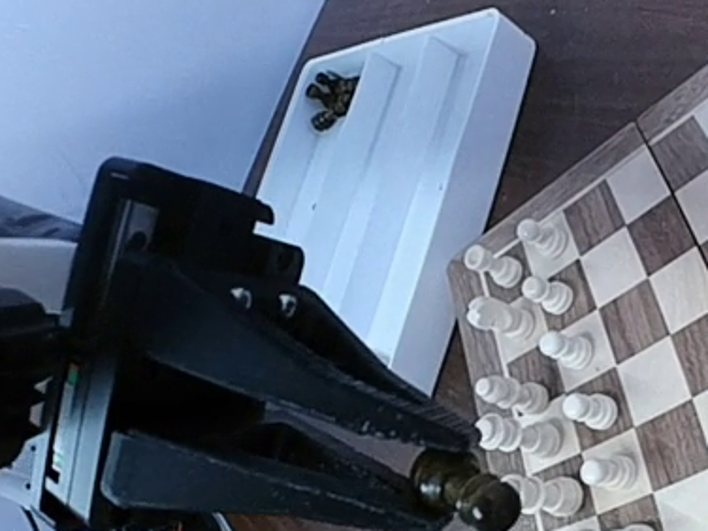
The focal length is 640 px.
Between point (51,321) and point (10,63), the more distant from the lens is point (10,63).
Point (688,430) lies at roughly 232 mm from the camera.
In camera coordinates, point (676,507) has a depth of 224 mm.
Measured from the camera, the farther of point (513,351) and point (149,63) is point (149,63).
Going straight from point (650,462) to point (10,63) covers 719 mm.
distance from point (51,321) to point (688,430) is roughly 235 mm
From point (676,507) to point (513,351) it is 123 mm.
